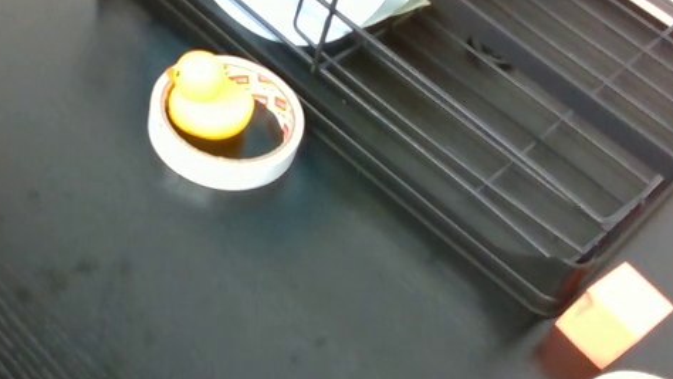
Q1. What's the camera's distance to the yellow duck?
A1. Around 513 millimeters.

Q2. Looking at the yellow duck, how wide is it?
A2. Around 55 millimeters, I'd say.

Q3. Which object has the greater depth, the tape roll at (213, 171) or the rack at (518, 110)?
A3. The rack sits farther back.

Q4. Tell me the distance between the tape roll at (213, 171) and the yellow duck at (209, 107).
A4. The distance is about 43 millimeters.

